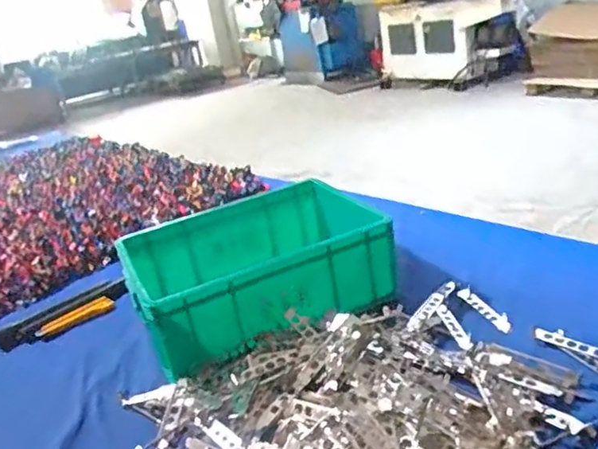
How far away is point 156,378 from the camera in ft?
2.883

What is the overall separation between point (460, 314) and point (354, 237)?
204 mm

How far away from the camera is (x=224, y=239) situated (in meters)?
1.151

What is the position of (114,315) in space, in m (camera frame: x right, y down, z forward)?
(-0.353, 0.175, 1.125)

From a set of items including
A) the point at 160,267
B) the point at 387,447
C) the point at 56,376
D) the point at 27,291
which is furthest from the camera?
the point at 27,291

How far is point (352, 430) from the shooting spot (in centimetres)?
65.1

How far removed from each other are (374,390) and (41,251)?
39.82 inches

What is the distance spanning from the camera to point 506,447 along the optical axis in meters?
0.626

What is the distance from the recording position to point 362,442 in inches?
25.02

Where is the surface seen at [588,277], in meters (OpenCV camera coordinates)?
(0.499, 0.091, 1.004)

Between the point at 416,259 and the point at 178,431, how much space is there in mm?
526

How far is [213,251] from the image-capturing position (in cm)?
115.2

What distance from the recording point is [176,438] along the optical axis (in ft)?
2.481

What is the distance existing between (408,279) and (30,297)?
0.803 metres

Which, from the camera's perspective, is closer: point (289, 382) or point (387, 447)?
point (387, 447)

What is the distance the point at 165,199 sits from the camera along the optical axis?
1.728 meters

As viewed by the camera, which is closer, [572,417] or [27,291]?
[572,417]

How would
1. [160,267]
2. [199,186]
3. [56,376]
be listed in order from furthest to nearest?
[199,186] > [160,267] > [56,376]

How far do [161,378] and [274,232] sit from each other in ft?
1.410

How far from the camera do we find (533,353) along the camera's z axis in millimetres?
799

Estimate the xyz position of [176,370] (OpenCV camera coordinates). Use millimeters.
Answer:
(-181, 216, 866)

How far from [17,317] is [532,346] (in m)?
0.963

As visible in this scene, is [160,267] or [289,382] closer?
[289,382]
